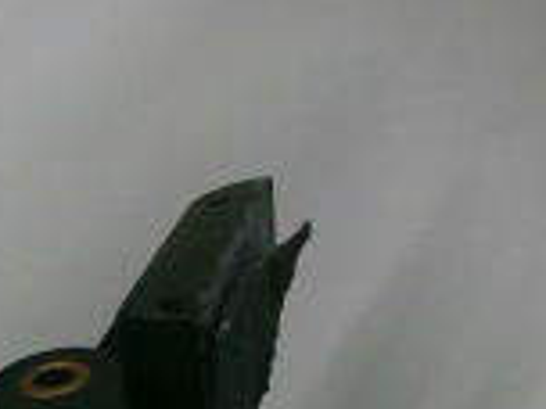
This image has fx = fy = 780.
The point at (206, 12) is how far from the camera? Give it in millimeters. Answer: 245
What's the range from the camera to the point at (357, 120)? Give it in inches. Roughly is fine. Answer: 9
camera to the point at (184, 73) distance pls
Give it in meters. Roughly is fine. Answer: 0.23
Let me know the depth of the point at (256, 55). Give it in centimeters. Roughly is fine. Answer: 24
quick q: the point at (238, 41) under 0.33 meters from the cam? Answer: yes
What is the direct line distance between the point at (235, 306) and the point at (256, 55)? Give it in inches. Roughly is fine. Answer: 6
